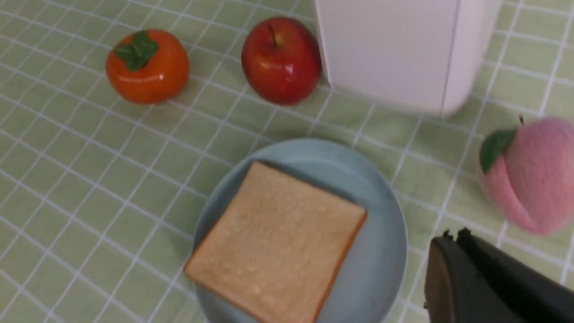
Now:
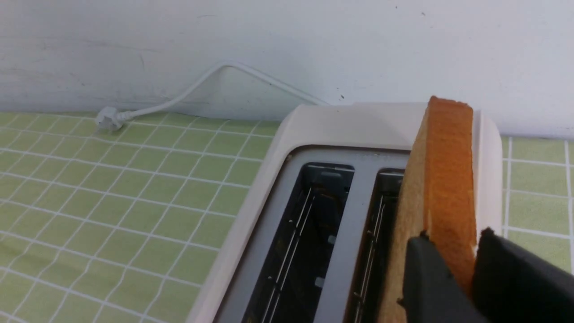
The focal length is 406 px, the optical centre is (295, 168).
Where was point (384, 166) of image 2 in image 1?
out of view
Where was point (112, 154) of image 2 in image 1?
out of view
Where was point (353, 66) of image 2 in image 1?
out of view
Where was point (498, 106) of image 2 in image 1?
out of view
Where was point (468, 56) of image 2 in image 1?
out of view
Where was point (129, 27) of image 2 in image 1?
out of view
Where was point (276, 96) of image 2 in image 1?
out of view
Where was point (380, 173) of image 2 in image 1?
out of view
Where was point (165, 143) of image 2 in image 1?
out of view
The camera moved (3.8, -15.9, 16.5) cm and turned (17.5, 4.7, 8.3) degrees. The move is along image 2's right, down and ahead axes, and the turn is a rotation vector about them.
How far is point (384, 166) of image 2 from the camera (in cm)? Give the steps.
Same point in image 1: out of view, so can't triangulate
Depth ~ 19.8 cm
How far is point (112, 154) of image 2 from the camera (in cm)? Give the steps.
Same point in image 1: out of view, so can't triangulate
Depth ~ 55.3 cm
